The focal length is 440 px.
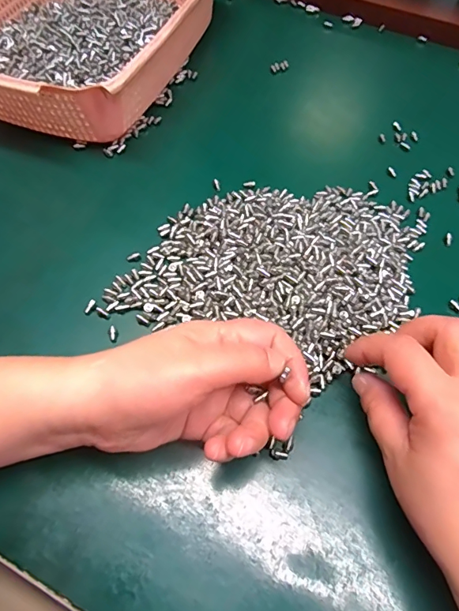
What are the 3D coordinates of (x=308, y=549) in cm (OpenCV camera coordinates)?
(4.3, 13.2, 24.6)

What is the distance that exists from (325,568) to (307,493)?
0.037m

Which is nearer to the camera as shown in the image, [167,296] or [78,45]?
[167,296]

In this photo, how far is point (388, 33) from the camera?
491 millimetres

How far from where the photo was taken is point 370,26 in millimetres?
497

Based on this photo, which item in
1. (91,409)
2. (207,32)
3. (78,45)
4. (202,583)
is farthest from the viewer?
(207,32)

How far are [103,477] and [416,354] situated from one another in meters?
0.188

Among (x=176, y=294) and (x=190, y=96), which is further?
(x=190, y=96)

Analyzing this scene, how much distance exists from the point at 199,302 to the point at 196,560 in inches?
6.01

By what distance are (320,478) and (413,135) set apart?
0.324 m

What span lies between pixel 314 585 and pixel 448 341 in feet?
0.476

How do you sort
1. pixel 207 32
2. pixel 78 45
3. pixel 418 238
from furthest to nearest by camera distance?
pixel 207 32 > pixel 78 45 > pixel 418 238

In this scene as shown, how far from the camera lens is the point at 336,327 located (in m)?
0.296

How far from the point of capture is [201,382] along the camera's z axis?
0.707 ft

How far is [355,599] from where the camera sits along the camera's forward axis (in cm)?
23.5

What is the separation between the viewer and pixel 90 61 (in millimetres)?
421

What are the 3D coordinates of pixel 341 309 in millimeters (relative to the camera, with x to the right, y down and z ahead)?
(78, 2, 302)

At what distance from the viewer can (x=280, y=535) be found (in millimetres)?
250

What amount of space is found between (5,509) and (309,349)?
0.197m

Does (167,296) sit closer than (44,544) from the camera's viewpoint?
No

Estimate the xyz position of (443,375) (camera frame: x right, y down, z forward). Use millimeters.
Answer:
(104, 34, 212)

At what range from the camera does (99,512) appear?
258 mm

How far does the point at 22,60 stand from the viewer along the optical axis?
0.424m
